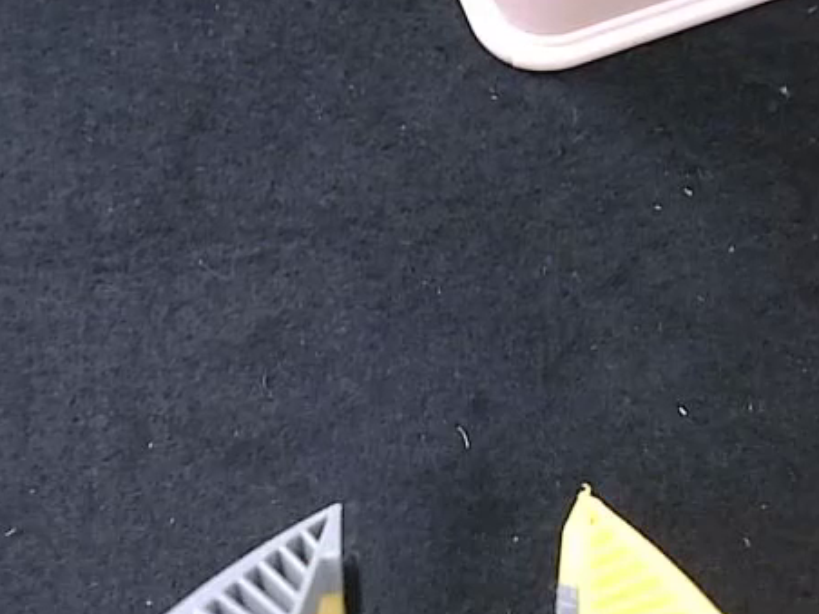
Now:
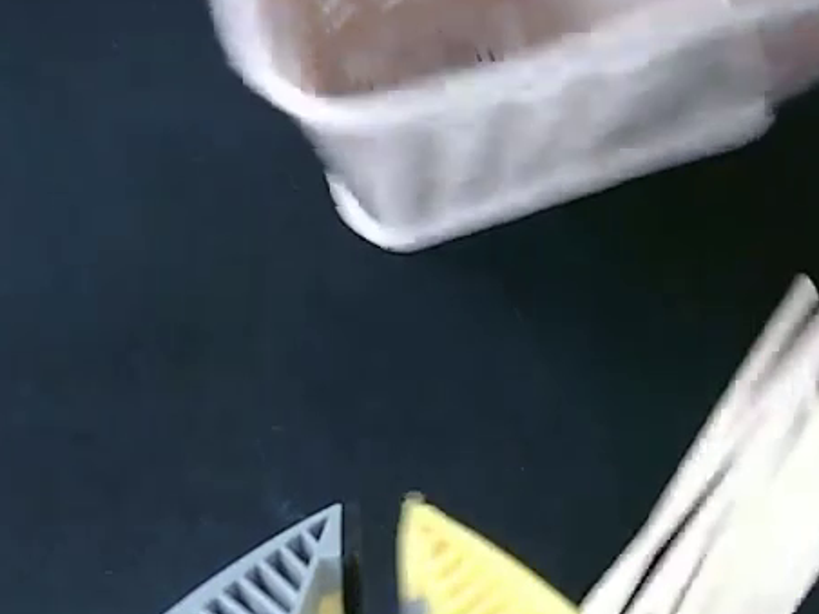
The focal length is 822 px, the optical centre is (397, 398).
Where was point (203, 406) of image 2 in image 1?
[217, 290]
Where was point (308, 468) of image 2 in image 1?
[359, 398]
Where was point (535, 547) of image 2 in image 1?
[745, 586]
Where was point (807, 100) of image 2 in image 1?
out of view
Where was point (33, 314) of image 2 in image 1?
[18, 148]
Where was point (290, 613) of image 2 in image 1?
on the gripper
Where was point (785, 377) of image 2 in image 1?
out of view
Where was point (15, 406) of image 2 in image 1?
out of view
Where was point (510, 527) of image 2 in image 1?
[697, 542]
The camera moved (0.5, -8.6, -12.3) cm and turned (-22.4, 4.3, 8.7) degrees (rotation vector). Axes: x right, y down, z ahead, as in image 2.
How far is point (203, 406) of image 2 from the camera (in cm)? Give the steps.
In image 1: (217, 290)
Lens distortion: small
Corrected for the turn = (217, 290) rotated by (22.4, -4.3, -8.7) degrees = (77, -39)
Shift in y = -39 − 406 = -445 px
Pixels from centre = -39 − 398 = -437 px
Depth = (focal length × move down − pixels from centre × move ahead) / shift = (822 × (-8.6) − (-437) × (-12.3)) / (-445) = (-7069.2 − 5375.1) / (-445) = -12444.3 / (-445) = 28.0 cm
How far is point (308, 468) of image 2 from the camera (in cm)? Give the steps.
In image 1: (359, 398)
Lens distortion: small
Corrected for the turn = (359, 398) rotated by (22.4, -4.3, -8.7) degrees = (265, 71)
Shift in y = 71 − 468 = -397 px
Pixels from centre = 71 − 398 = -327 px
Depth = (focal length × move down − pixels from centre × move ahead) / shift = (822 × (-8.6) − (-327) × (-12.3)) / (-397) = (-7069.2 − 4022.1) / (-397) = -11091.3 / (-397) = 27.9 cm
